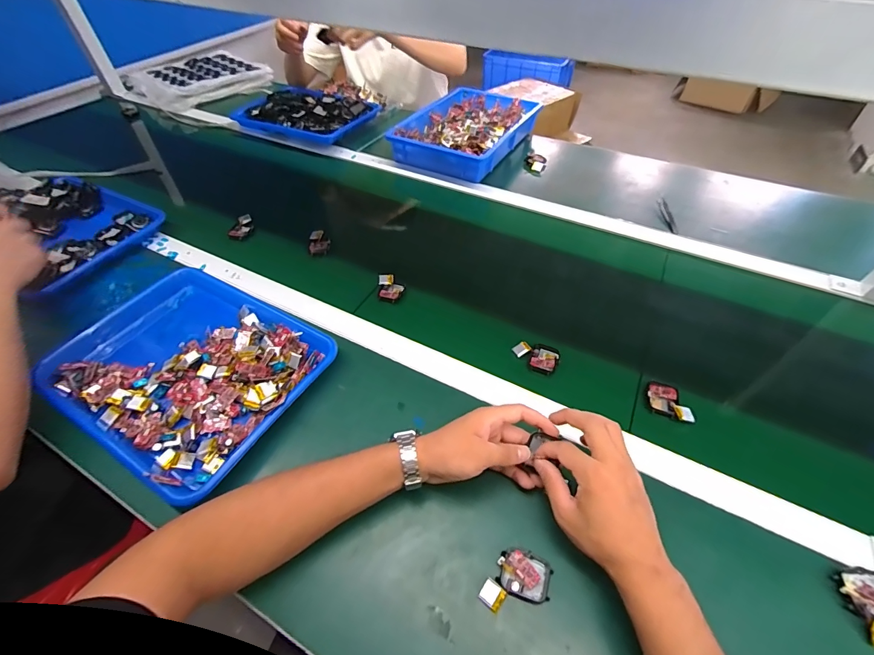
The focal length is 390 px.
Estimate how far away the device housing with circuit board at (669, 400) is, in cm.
49.5
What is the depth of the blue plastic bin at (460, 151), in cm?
95.0
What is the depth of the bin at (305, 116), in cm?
104.1
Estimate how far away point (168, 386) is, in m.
0.510
